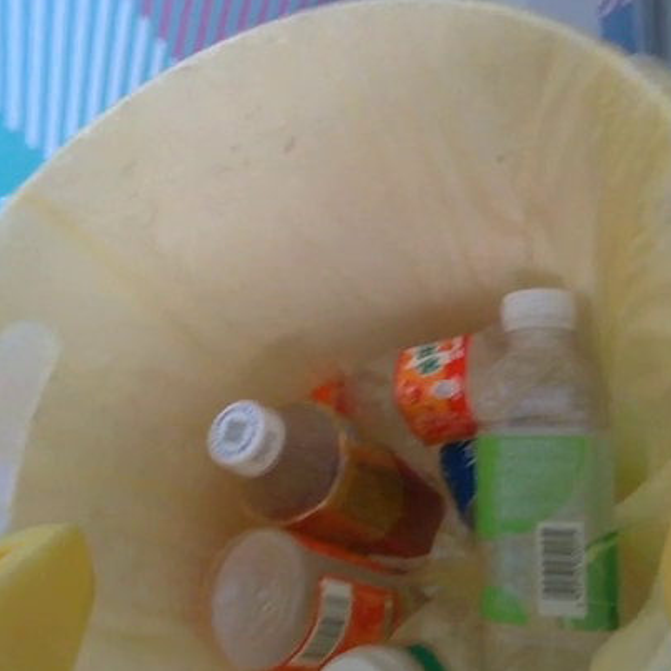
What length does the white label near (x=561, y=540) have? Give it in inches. 1.4
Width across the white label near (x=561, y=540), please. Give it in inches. 0.7
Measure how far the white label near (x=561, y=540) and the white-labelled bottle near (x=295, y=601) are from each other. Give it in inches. 4.5
